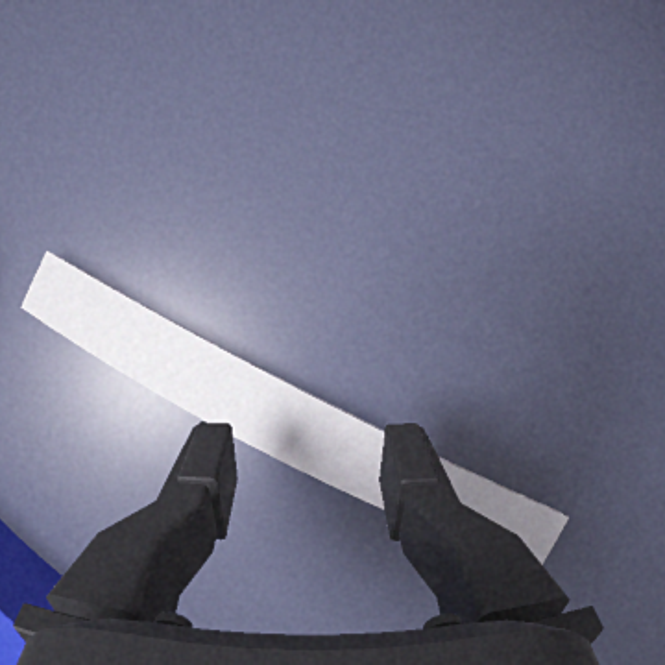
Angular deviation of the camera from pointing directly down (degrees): 4
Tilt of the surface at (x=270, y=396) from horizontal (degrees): 0
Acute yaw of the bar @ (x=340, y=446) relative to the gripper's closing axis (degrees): 27
